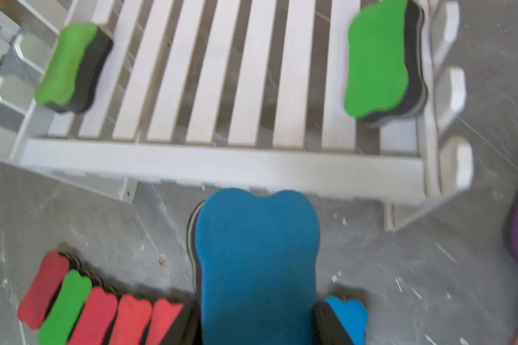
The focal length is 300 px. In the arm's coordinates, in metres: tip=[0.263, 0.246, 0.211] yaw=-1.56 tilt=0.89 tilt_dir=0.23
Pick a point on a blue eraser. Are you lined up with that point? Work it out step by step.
Blue eraser: pixel (257, 294)
Where the gripper would land if lowered straight down: (253, 317)
Gap right in the image ~ 0.003 m
Gap up in the image ~ 0.007 m
Image right, in the arm's axes = (cos(yaw), sin(yaw)) = (cos(-1.56), sin(-1.56)) = (0.011, -1.000)
Image up, in the arm's axes = (-sin(yaw), cos(yaw)) = (1.000, 0.011)
Move = gap right * image right + gap up * image up = 0.003 * (0.011, -1.000) + 0.007 * (1.000, 0.011) = (0.007, -0.003) m
Target = tip + move = (0.263, 0.246) + (0.007, -0.003) = (0.270, 0.243) m
Distance to move = sqrt(0.007**2 + (-0.003)**2) = 0.008 m
Lined up (within 0.02 m)? 0.008 < 0.02, so yes
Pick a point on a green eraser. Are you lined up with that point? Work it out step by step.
Green eraser: pixel (71, 65)
Where the gripper would land if lowered straight down: (253, 317)
Gap right in the image ~ -0.160 m
Gap up in the image ~ 0.155 m
Image right, in the arm's axes = (cos(yaw), sin(yaw)) = (cos(-1.56), sin(-1.56)) = (0.011, -1.000)
Image up, in the arm's axes = (-sin(yaw), cos(yaw)) = (1.000, 0.011)
Move = gap right * image right + gap up * image up = -0.160 * (0.011, -1.000) + 0.155 * (1.000, 0.011) = (0.153, 0.162) m
Target = tip + move = (0.263, 0.246) + (0.153, 0.162) = (0.416, 0.408) m
Distance to move = sqrt(0.153**2 + 0.162**2) = 0.223 m
Lined up (within 0.02 m)? 0.223 >= 0.02, so no
